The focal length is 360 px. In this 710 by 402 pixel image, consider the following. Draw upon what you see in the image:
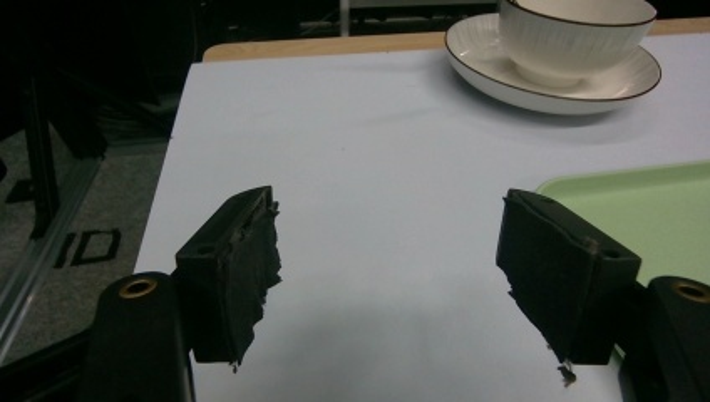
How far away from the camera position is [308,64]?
1.198 feet

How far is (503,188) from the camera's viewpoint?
243 mm

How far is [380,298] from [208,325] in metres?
0.122

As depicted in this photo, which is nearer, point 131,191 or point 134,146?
point 131,191

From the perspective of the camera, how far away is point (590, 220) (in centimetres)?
21.9

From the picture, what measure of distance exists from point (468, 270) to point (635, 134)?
0.209m

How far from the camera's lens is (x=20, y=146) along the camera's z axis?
123.9 cm

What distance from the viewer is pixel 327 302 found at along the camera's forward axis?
0.182 metres

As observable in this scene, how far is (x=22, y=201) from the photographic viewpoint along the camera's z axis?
108.1 cm

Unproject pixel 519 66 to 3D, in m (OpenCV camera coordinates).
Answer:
(0.150, -0.124, 0.330)

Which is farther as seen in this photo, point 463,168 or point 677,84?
point 677,84

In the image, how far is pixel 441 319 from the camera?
177 mm

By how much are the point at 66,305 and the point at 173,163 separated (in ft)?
2.848

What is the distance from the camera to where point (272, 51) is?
431mm

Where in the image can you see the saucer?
(504,71)

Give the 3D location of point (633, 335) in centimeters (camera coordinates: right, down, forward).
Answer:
(5.2, 2.5, 6.7)

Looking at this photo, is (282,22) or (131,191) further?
(282,22)

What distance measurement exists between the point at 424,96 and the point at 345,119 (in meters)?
0.080
